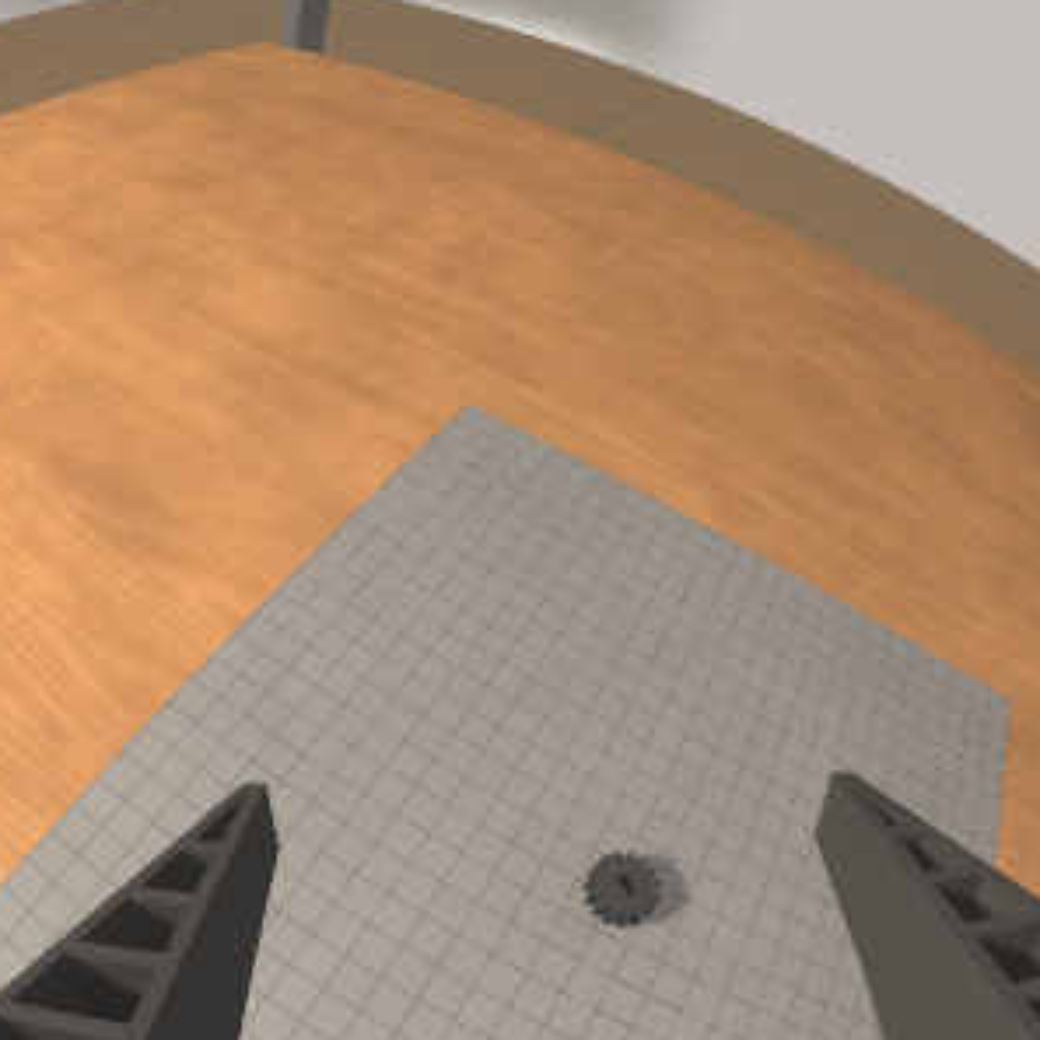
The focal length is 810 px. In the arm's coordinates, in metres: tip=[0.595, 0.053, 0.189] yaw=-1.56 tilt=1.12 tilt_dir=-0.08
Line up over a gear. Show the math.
Gear: at (625, 877)
Going straight down, the gripper lands at: (442, 984)
Gap right in the image ~ 0.056 m
Gap up in the image ~ 0.035 m
Image right, in the arm's axes = (cos(yaw), sin(yaw)) = (cos(-1.56), sin(-1.56)) = (0.011, -1.000)
Image up, in the arm's axes = (-sin(yaw), cos(yaw)) = (1.000, 0.011)
Move = gap right * image right + gap up * image up = 0.056 * (0.011, -1.000) + 0.035 * (1.000, 0.011) = (0.036, -0.056) m
New position = tip + move = (0.595, 0.053) + (0.036, -0.056) = (0.631, -0.003) m
Distance to move = sqrt(0.036**2 + (-0.056)**2) = 0.067 m
Lined up already (within 0.02 m)? 0.067 >= 0.02, so no
